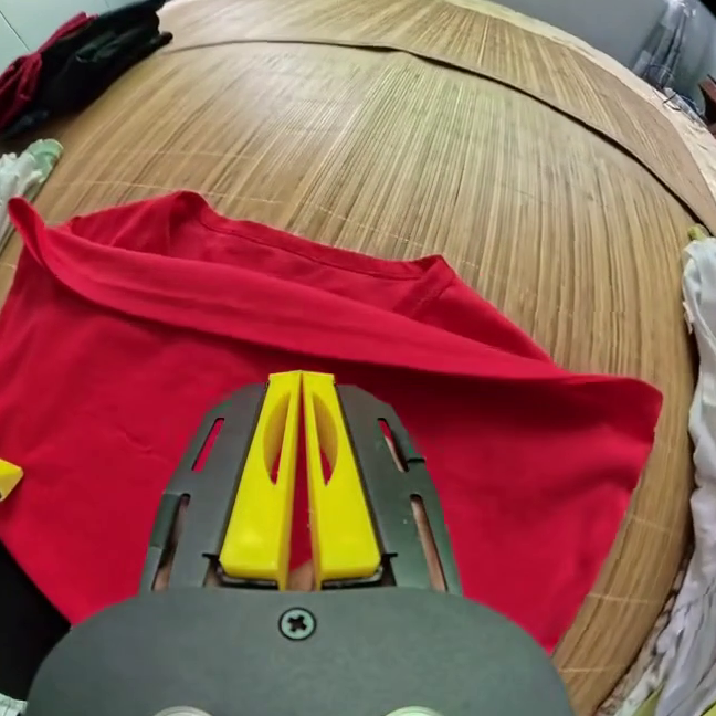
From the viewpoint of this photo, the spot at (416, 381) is 0.18 meters away.
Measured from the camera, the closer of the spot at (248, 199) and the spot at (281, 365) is the spot at (281, 365).
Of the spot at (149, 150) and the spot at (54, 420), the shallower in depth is the spot at (54, 420).
